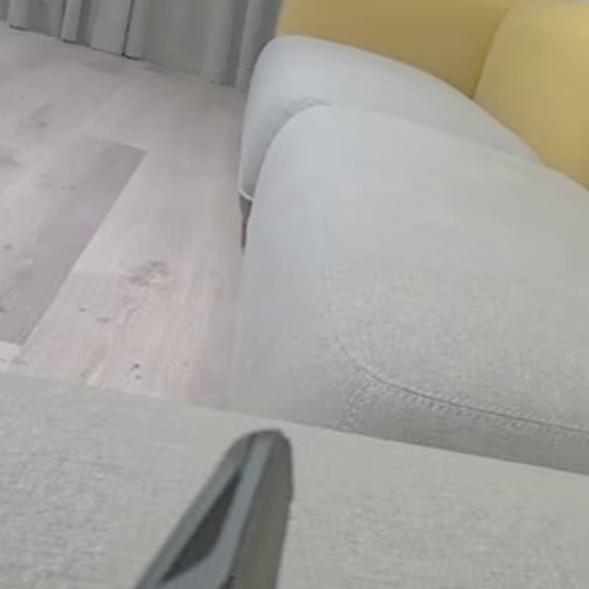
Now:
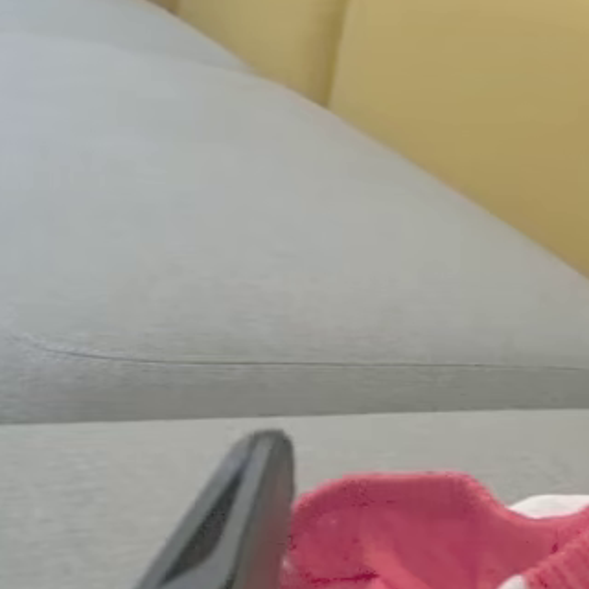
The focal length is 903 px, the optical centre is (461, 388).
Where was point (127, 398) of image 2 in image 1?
[440, 434]
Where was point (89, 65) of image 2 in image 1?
[412, 142]
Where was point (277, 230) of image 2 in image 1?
[572, 312]
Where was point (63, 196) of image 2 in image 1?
[399, 255]
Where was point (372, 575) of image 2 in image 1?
out of view
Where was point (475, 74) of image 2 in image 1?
out of view
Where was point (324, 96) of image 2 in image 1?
out of view
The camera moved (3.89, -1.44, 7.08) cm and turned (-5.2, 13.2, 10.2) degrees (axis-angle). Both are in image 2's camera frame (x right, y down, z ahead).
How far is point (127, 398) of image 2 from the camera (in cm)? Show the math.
In image 1: (440, 434)
Lens distortion: small
Corrected for the turn = (440, 434) rotated by (5.2, -13.2, -10.2) degrees = (229, 374)
Shift in x = 229 - 127 = 102 px
Pixels from centre = 229 - 461 = -232 px
Depth = (focal length × move right - pixels from centre × move ahead) / shift = (903 × 3.89 - (-232) × 7.08) / 102 = (3512.67 - (-1642.56)) / 102 = 5155.23 / 102 = 50.5 cm
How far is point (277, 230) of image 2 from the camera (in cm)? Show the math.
In image 1: (572, 312)
Lens distortion: small
Corrected for the turn = (572, 312) rotated by (5.2, -13.2, -10.2) degrees = (341, 229)
Shift in x = 341 - 277 = 64 px
Pixels from centre = 341 - 461 = -120 px
Depth = (focal length × move right - pixels from centre × move ahead) / shift = (903 × 3.89 - (-120) × 7.08) / 64 = (3512.67 - (-849.6)) / 64 = 4362.27 / 64 = 68.2 cm
